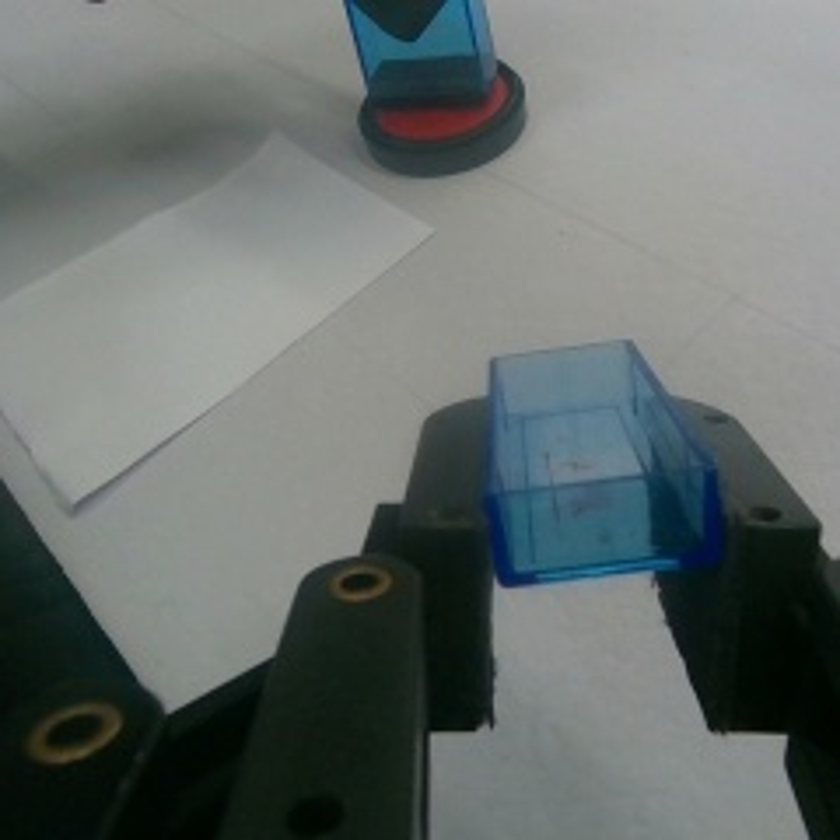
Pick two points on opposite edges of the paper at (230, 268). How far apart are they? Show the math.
Physical size ≈ 15.0 cm
Endpoints: (11, 421), (353, 184)
Size in the image = √((353 − 11)² + (421 − 184)²) = 416 px
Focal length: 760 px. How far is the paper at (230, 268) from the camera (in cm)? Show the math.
Depth = focal length × physical size ÷ size in the image = 760 × 15.0 ÷ 416 = 27.4 cm
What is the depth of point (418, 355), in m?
0.247
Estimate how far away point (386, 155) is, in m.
0.304
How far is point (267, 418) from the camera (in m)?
0.241
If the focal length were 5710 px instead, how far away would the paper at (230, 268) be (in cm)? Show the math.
Depth = focal length × physical size ÷ size in the image = 5710 × 15.0 ÷ 416 = 205.9 cm
